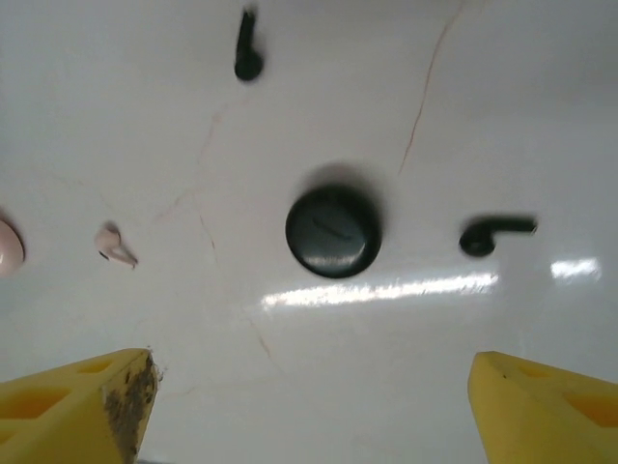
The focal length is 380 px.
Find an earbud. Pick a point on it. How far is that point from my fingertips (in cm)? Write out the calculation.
Where the fingertips would meet: pixel (312, 367), depth: about 9.4 cm
Earbud: pixel (108, 242), depth: about 25.8 cm
Ahead = object depth - fingertip depth = 25.8 - 9.4 = 16.4 cm
Right of the fingertips: about -13.7 cm
Down from the fingertips: about -2.7 cm
Straight-line distance = sqrt(ahead^2 + right^2 + down^2) = sqrt(16.4^2 + (-13.7)^2 + (-2.7)^2) = 21.5 cm
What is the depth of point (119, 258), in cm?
25.9
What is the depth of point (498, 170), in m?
0.167
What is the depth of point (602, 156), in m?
0.152
